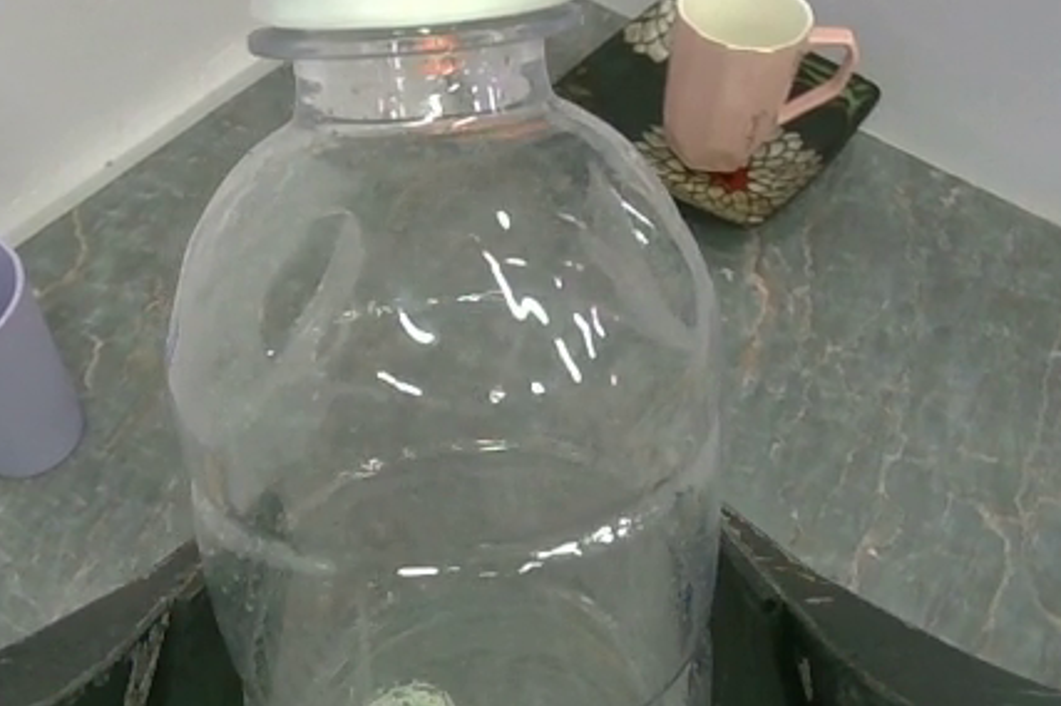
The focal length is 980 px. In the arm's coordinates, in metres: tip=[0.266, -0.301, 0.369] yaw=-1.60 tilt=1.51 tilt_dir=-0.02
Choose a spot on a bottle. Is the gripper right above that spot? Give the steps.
Bottle: at (446, 341)
Spot straight below the gripper: (486, 517)
Error right in the image ≈ -0.001 m
Error up in the image ≈ -0.020 m, after correcting for the viewing angle (in raw pixels, the point is above the landing spot)
Image right, in the arm's axes = (cos(yaw), sin(yaw)) = (cos(-1.60), sin(-1.60)) = (-0.029, -1.000)
Image up, in the arm's axes = (-sin(yaw), cos(yaw)) = (1.000, -0.029)
Move = error right * image right + error up * image up = -0.001 * (-0.029, -1.000) + (-0.020) * (1.000, -0.029) = (-0.020, 0.002) m
New position = tip + move = (0.266, -0.301) + (-0.020, 0.002) = (0.246, -0.299) m
Length of the move = sqrt((-0.020)^2 + 0.002^2) = 0.02010 m
Lined up (within 0.02 m)? 0.02010 >= 0.02, so no
